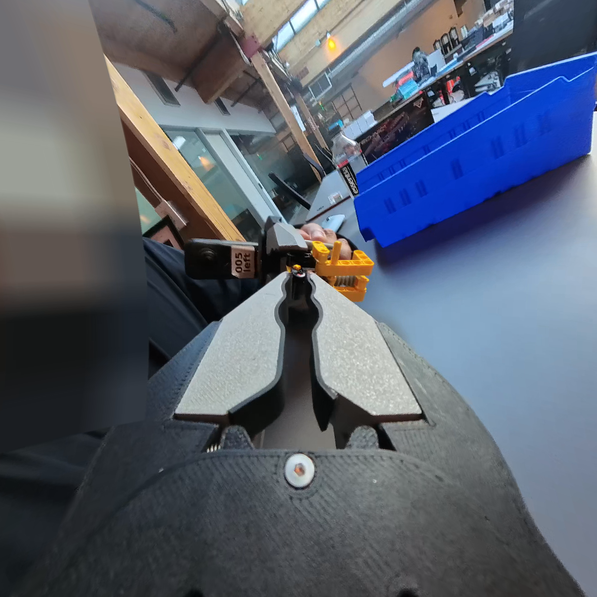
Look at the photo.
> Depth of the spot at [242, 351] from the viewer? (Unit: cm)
8
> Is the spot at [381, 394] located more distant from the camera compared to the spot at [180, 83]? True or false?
False
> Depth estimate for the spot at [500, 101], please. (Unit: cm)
43
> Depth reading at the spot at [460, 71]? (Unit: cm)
327
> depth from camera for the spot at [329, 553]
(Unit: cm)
4
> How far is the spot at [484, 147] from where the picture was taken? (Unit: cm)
32
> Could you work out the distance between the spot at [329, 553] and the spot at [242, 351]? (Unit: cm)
5
